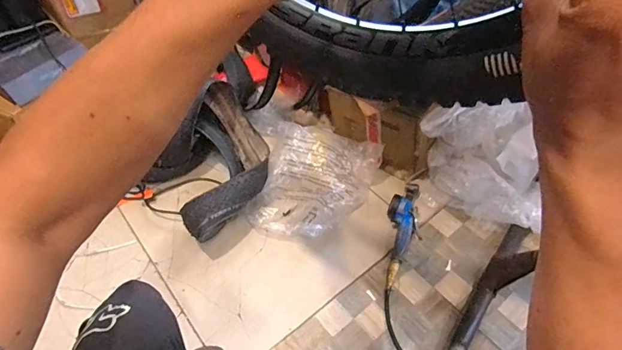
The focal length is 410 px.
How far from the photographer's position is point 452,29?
378mm

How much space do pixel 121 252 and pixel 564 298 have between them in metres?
1.058

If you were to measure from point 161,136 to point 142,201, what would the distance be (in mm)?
975

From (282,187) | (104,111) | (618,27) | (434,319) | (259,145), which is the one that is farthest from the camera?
(259,145)

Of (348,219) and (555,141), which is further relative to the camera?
(348,219)

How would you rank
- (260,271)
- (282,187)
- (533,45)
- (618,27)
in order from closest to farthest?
1. (618,27)
2. (533,45)
3. (260,271)
4. (282,187)

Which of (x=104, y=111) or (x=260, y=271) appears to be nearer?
(x=104, y=111)

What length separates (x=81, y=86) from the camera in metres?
0.251

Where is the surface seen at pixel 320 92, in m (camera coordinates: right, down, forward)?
(0.032, -0.284, 1.419)

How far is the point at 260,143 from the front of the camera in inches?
52.39

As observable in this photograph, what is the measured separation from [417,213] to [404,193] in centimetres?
7.8

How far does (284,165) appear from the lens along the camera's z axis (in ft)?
3.772

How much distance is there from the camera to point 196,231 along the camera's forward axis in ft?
3.290

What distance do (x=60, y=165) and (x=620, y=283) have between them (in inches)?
13.25

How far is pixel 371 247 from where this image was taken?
108.1cm

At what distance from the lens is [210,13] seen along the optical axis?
0.243m

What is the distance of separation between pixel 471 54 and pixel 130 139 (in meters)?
0.294

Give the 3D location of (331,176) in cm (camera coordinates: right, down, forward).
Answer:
(5.3, 0.4, 108.5)

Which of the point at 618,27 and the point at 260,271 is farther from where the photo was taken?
the point at 260,271

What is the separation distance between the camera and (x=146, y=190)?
1182 mm

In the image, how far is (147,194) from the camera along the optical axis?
1181mm

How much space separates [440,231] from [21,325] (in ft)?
3.352

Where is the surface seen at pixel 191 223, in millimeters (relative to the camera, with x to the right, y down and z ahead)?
(-292, 119, 1006)
